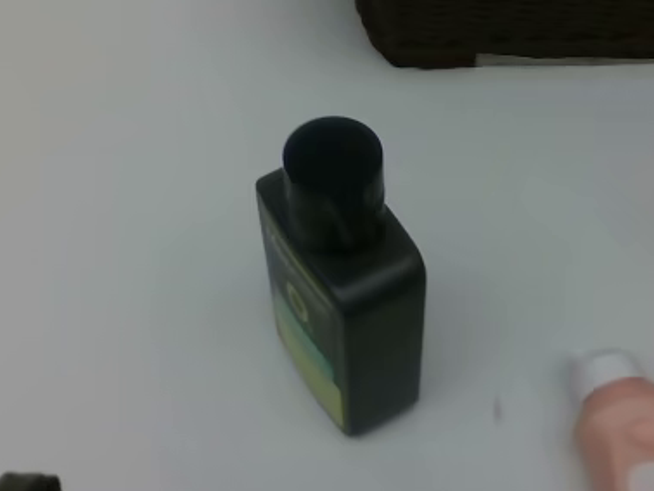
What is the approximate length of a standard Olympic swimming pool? 50 metres
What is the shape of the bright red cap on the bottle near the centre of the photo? The cap on that bottle is black rather than bright red, and it is round.
camera to the spot at pixel (130, 408) distance pls
Report lengths in inches. 17.5
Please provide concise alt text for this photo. A rectangular black bottle with a round cap stands on a pale surface, with a partly visible pink object with a white end at the lower right.
Estimate the distance between the camera and the dark bottle at (346, 293). Report lengths in inches. 13.7
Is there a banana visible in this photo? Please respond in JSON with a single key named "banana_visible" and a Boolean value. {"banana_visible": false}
